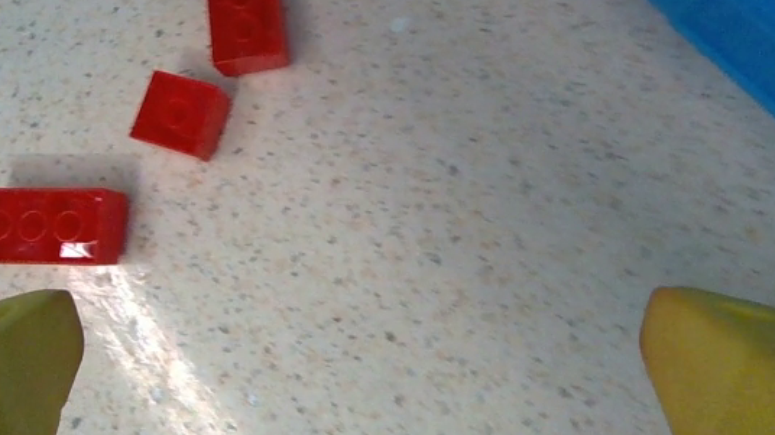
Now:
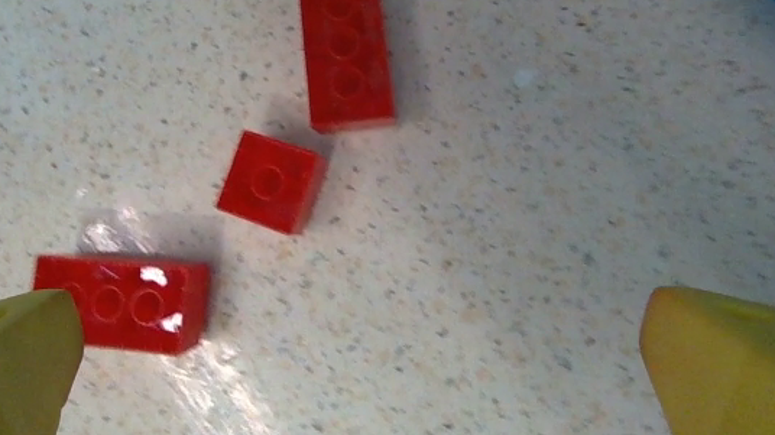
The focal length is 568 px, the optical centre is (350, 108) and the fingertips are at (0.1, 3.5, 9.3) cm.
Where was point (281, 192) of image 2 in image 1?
[187, 120]
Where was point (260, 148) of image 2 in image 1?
[170, 84]
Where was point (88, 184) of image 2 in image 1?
[18, 133]
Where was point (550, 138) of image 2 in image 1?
[420, 72]
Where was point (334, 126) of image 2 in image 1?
[237, 68]
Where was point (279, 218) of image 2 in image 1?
[186, 143]
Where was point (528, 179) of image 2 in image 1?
[403, 107]
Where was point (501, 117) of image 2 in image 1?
[379, 57]
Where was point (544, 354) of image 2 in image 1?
[417, 252]
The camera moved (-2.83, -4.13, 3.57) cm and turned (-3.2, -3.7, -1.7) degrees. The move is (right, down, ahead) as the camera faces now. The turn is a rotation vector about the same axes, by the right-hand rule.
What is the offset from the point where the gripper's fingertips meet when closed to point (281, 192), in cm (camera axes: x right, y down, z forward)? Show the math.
Match in image 1: (187, 120)
Lens distortion: small
With the camera's turn undone = (187, 120) rotated by (3.2, 3.7, 1.7) degrees = (226, 84)
Shift in y = 84 - 192 = -108 px
Pixels from centre = 84 - 108 = -24 px
Depth = (focal length * move down - pixels from centre * move ahead) / shift = (568 * (-4.13) - (-24) * 3.57) / (-108) = (-2345.84 - (-85.68)) / (-108) = -2260.16 / (-108) = 20.9 cm
Right of the camera = (x - centre x) * depth / focal length = (281 - 350) * 20.9 / 568 = -2.5 cm
Down from the camera = (y - centre y) * depth / focal length = (192 - 108) * 20.9 / 568 = 3.1 cm
From the fingertips = (right, down, depth) - fingertips = (-2.5, 3.1, 20.9) - (0.1, 3.5, 9.3) = (-2.6, -0.4, 11.6) cm
If I closed now, would that point be between the fingertips? no
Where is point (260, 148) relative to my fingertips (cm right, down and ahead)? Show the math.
Match in image 1: (170, 84)
Lens distortion: small
With the camera's turn undone = (170, 84) rotated by (3.2, 3.7, 1.7) degrees = (210, 48)
Shift in y = 48 - 148 = -100 px
Pixels from centre = 48 - 108 = -60 px
Depth = (focal length * move down - pixels from centre * move ahead) / shift = (568 * (-4.13) - (-60) * 3.57) / (-100) = (-2345.84 - (-214.2)) / (-100) = -2131.64 / (-100) = 21.3 cm
Right of the camera = (x - centre x) * depth / focal length = (260 - 350) * 21.3 / 568 = -3.4 cm
Down from the camera = (y - centre y) * depth / focal length = (148 - 108) * 21.3 / 568 = 1.5 cm
From the fingertips = (right, down, depth) - fingertips = (-3.4, 1.5, 21.3) - (0.1, 3.5, 9.3) = (-3.5, -2.0, 12.0) cm
If I closed now, would that point be between the fingertips? no
